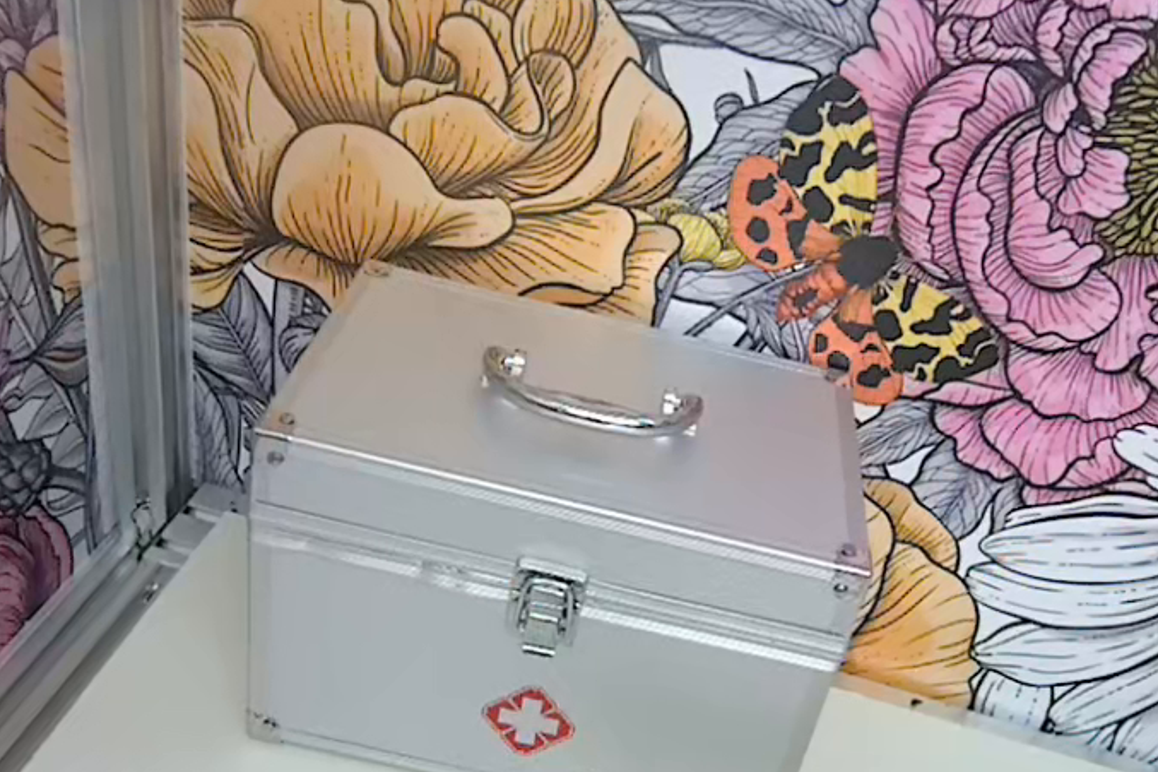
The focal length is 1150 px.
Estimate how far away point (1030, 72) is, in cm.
50.2
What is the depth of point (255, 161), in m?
0.585
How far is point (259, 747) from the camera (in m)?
0.532
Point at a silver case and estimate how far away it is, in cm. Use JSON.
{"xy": [430, 497], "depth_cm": 45.9}
